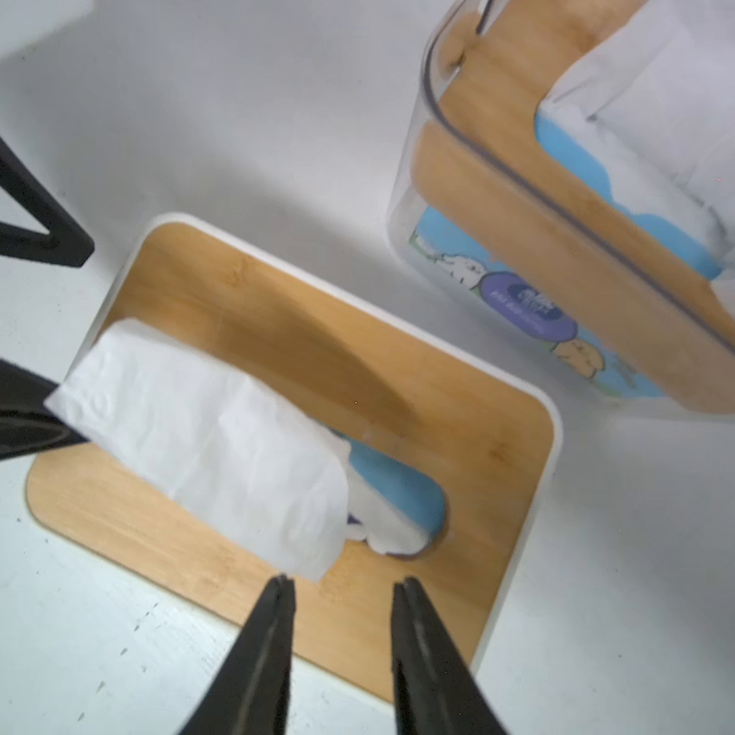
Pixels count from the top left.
How far laterally do the gripper fingers have to travel to be aligned with the bamboo lid at (476, 446)?
52 mm to the right.
Does the TCP fall short of the bamboo lid at (476, 446) after 100 mm along its heading? Reply YES or NO.
NO.
